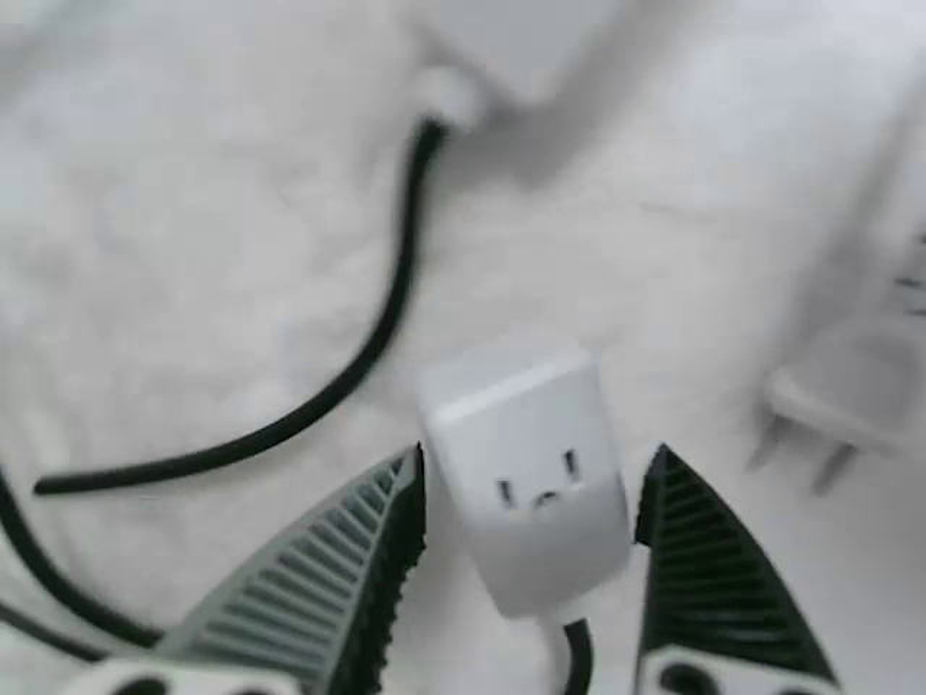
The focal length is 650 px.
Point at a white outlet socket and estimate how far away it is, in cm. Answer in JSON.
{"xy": [528, 485], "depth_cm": 11.0}
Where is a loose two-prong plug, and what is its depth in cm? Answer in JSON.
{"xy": [854, 407], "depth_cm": 11.2}
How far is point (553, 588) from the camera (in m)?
0.114
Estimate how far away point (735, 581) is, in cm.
9.0
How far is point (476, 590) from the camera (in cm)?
14.8
